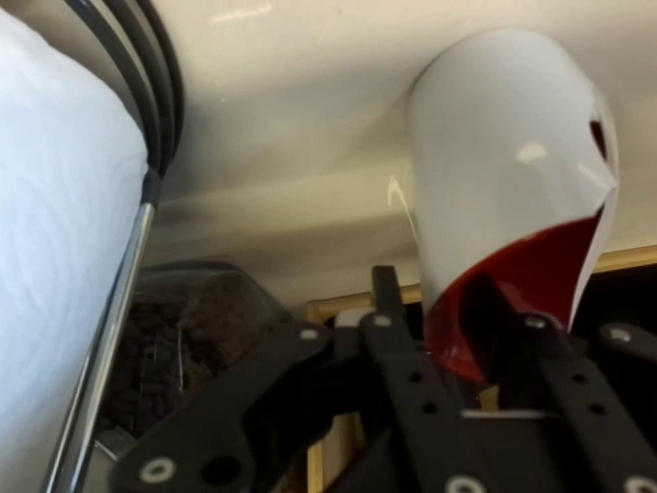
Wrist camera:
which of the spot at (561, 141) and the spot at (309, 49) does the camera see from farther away the spot at (309, 49)
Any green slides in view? no
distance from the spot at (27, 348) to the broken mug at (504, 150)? roughly 13.3 cm
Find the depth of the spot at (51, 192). roughly 12.5 cm
